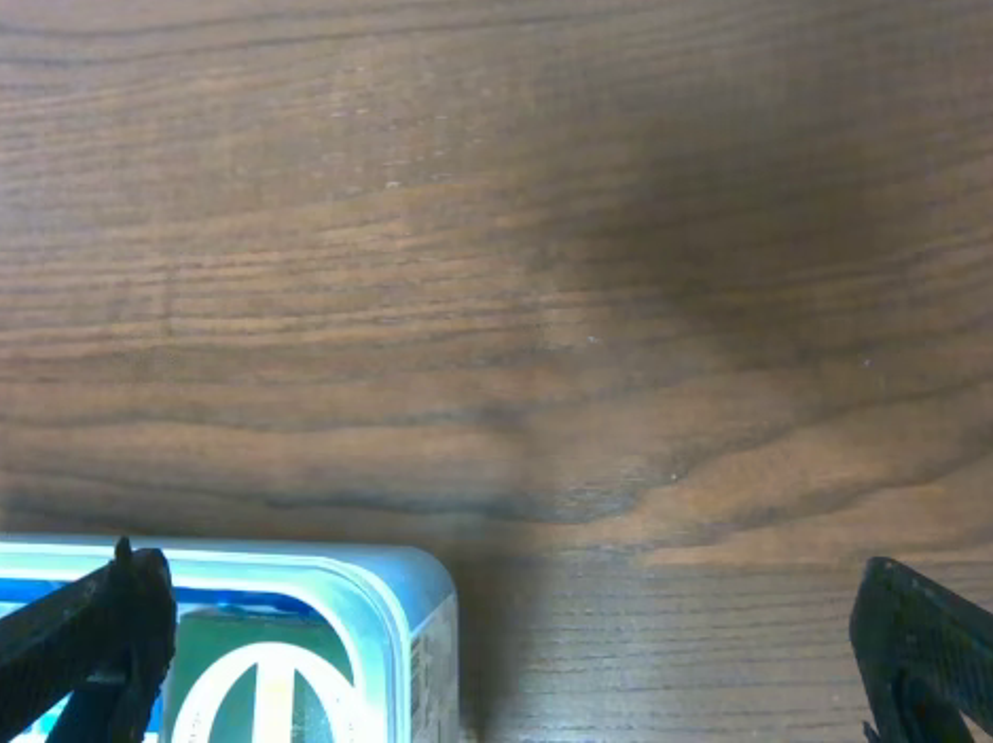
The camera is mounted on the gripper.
Relative to the gripper, the container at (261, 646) is on the left.
The container lies ahead of the gripper tips, along the gripper axis, by 0.055 meters.
